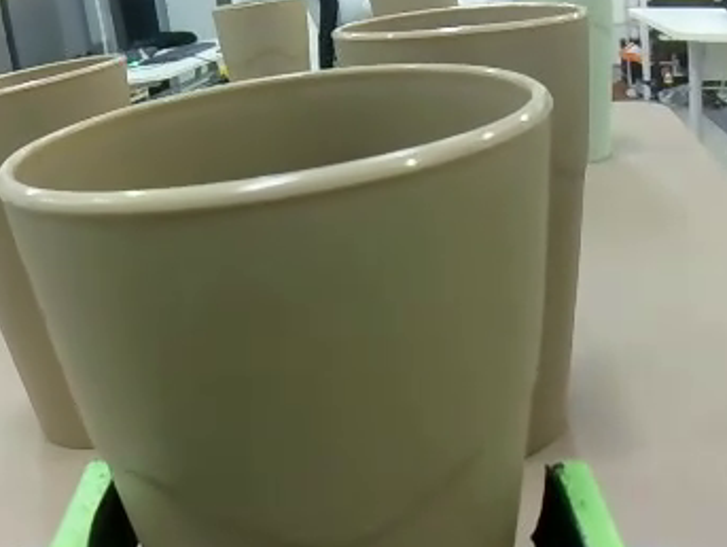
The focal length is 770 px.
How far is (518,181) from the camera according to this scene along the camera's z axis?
9.3cm

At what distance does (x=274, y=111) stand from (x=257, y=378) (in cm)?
7.5

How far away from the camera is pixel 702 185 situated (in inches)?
21.36

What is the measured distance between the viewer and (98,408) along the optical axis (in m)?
0.097

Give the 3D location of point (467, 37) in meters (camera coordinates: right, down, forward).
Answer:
(0.031, -0.067, 0.211)

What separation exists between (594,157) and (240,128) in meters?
0.523

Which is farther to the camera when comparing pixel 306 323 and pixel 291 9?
pixel 291 9

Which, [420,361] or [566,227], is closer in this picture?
[420,361]

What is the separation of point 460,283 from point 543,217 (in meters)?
0.021

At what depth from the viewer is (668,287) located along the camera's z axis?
392 mm

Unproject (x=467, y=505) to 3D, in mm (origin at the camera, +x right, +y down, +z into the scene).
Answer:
(16, 34, 110)

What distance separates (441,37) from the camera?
0.694 ft

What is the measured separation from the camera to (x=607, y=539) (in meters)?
0.107

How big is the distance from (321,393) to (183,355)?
0.017 m

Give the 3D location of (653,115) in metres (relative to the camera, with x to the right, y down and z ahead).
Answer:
(0.310, -0.165, 0.762)

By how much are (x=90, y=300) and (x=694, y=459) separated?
0.242m

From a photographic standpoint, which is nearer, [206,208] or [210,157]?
[206,208]

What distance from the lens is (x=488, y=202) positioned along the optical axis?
0.089 meters

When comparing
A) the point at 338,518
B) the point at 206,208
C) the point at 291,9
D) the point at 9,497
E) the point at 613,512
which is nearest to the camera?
the point at 206,208

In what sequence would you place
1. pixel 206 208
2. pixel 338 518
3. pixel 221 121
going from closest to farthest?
1. pixel 206 208
2. pixel 338 518
3. pixel 221 121

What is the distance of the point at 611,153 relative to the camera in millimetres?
636

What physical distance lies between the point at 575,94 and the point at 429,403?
0.168 metres

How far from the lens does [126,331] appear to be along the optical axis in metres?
0.088
